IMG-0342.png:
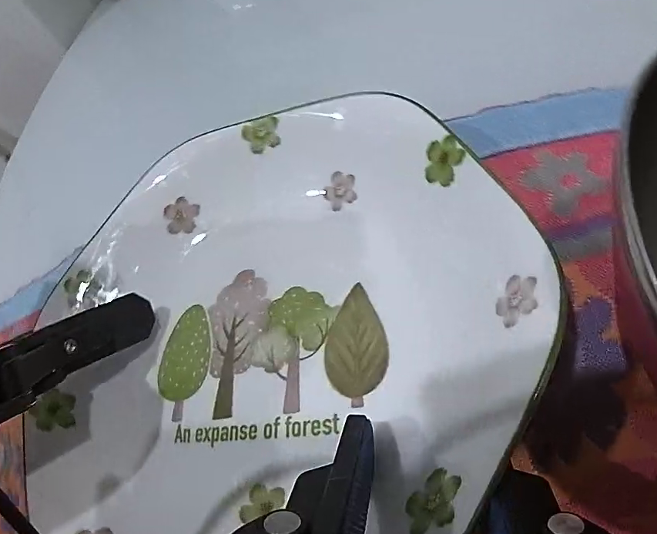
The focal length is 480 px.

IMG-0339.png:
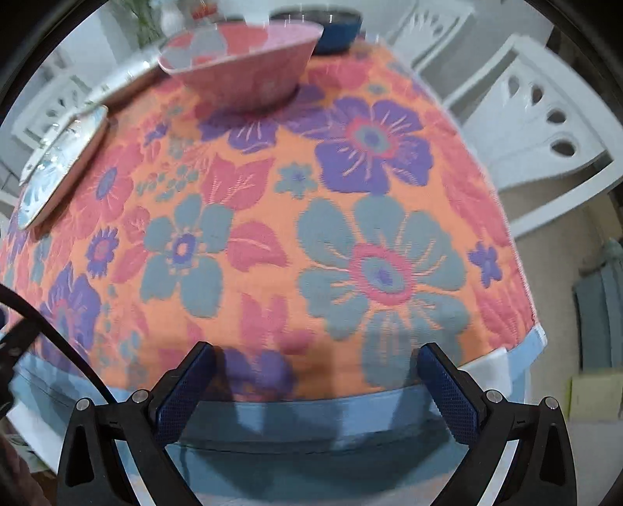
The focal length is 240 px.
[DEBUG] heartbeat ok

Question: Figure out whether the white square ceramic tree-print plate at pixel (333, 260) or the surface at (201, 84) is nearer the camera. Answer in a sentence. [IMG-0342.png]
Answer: Depth-wise, of the surface at (201, 84) and the white square ceramic tree-print plate at pixel (333, 260), the nearer is the white square ceramic tree-print plate at pixel (333, 260).

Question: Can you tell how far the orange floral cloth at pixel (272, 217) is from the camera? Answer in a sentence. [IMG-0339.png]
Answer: The orange floral cloth at pixel (272, 217) sits 14.7 centimeters from the camera.

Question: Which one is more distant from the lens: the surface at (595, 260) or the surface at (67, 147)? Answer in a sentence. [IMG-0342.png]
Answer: Between the surface at (67, 147) and the surface at (595, 260), the one that lies farther from the camera is the surface at (67, 147).

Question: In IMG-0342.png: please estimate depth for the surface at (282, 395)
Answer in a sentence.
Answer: In camera coordinates, the surface at (282, 395) has a depth of 14.5 centimeters.

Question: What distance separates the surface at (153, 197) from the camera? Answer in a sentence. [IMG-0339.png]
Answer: The camera is separated from the surface at (153, 197) by 15.4 centimeters.

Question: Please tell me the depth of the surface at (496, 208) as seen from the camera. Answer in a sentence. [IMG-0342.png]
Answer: The surface at (496, 208) appears at a camera distance of 12.4 centimeters.

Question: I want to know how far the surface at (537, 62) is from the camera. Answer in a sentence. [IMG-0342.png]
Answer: The surface at (537, 62) has a depth from the camera of 18.7 centimeters.

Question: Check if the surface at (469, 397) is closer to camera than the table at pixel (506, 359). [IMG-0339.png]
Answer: Yes.

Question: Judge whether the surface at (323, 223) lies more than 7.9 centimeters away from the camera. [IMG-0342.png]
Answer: Yes.

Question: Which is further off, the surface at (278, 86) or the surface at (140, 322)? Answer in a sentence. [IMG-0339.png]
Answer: Of the surface at (278, 86) and the surface at (140, 322), the camera is farther from the surface at (278, 86).

